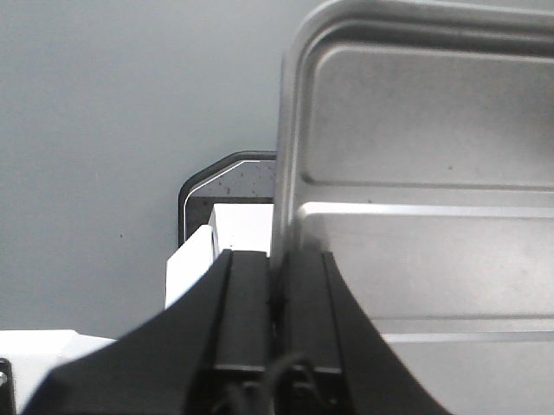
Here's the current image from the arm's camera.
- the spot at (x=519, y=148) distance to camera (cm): 13.4
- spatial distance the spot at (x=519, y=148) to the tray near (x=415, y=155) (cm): 3.5
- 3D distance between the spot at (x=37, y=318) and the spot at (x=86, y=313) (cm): 29.8
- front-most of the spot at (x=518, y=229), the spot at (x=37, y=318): spot at (x=518, y=229)
